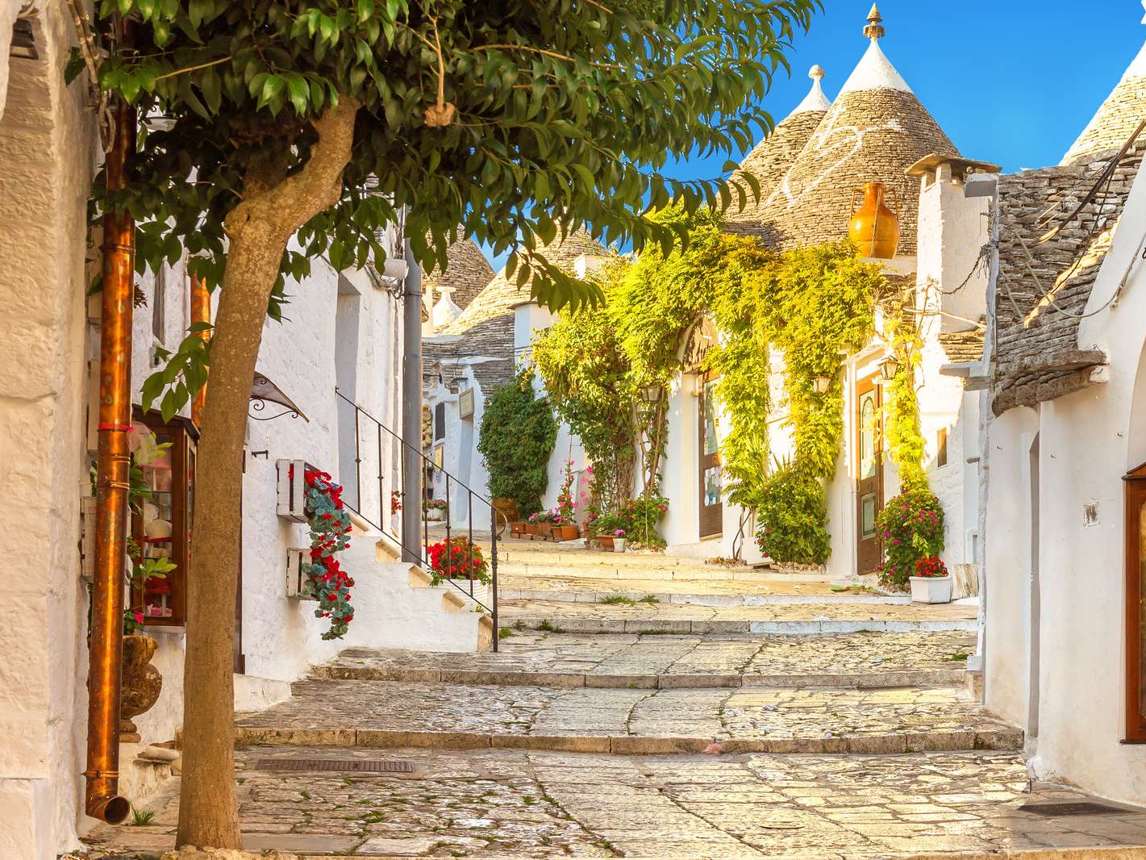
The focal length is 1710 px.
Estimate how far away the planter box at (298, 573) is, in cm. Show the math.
Edge pixels: (300, 548), (300, 599)
Actual size ~ 36.2 cm
Size in the image = 599 - 548 = 51 px
Depth = focal length * actual size / size in the image = 1710 * 36.2 / 51 = 1213.8 cm
